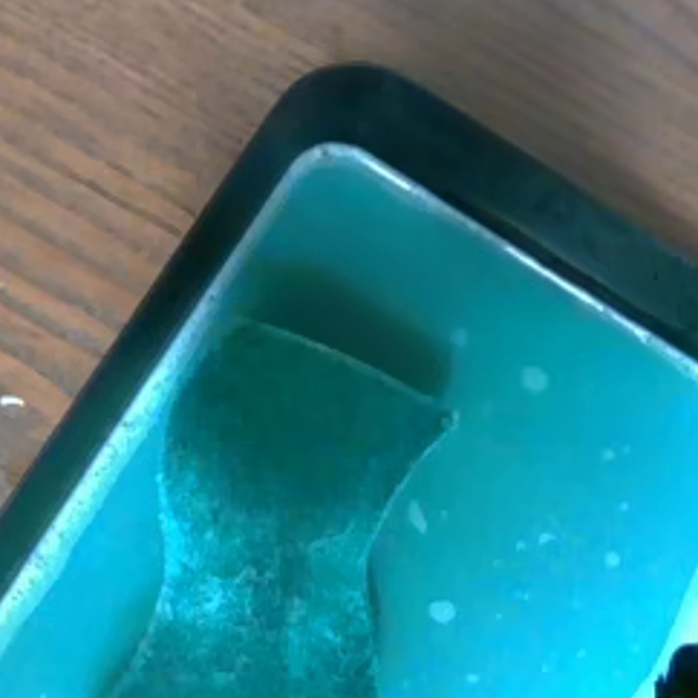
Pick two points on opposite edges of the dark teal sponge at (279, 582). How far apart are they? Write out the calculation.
True span ≈ 5.4 cm
Edges: (165, 552), (374, 607)
Span in pixels = sqrt((374 - 165)^2 + (607 - 552)^2) = 216 px
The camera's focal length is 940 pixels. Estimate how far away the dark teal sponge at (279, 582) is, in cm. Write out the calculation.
Depth = focal length * true span / span in pixels = 940 * 5.4 / 216 = 23.5 cm
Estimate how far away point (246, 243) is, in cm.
26.9
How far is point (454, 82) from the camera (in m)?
0.29
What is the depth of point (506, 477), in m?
0.27
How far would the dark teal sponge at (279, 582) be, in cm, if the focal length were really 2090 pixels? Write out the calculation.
Depth = focal length * true span / span in pixels = 2090 * 5.4 / 216 = 52.2 cm
